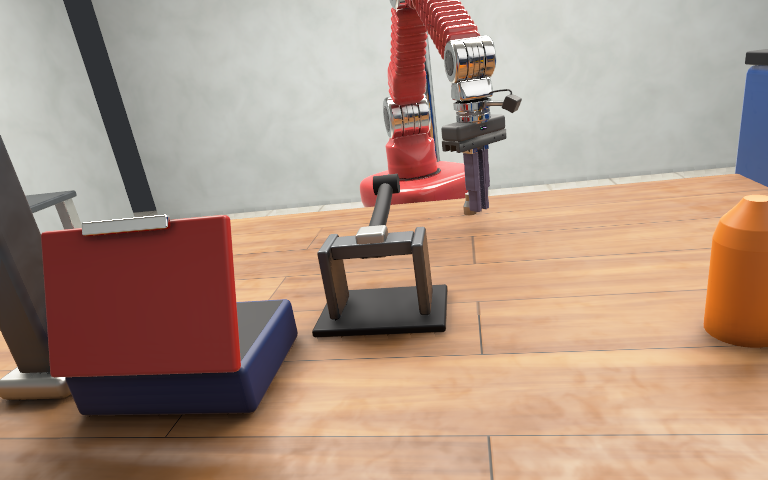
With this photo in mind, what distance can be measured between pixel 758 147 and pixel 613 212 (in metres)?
0.470

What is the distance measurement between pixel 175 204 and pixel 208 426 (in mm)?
4653

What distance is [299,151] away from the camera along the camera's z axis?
4385mm

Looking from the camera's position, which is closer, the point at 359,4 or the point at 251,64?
the point at 359,4

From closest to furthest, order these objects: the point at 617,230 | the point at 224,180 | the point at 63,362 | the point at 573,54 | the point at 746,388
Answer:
the point at 746,388
the point at 63,362
the point at 617,230
the point at 573,54
the point at 224,180

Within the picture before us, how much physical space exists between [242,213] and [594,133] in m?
3.205

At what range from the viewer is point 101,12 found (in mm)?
4182

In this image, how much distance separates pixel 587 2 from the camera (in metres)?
3.654

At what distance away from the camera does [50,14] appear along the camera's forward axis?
366.4 centimetres

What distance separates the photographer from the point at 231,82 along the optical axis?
4245 millimetres

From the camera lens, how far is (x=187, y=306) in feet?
1.634

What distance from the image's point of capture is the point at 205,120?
14.443 ft

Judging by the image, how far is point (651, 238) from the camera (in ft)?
2.661

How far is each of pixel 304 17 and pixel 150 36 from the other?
4.541 ft

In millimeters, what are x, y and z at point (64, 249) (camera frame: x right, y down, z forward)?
(-343, 10, 524)

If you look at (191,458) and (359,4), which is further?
(359,4)

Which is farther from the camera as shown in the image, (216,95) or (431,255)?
(216,95)

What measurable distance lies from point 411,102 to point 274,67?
3.107 meters

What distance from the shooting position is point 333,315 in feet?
2.195

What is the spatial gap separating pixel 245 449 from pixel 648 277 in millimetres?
573

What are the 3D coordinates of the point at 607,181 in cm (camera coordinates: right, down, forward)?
(184.4, -48.3, 402.1)

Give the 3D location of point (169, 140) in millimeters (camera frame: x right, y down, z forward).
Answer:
(-1990, -923, 4521)

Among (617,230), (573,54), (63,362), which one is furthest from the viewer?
(573,54)
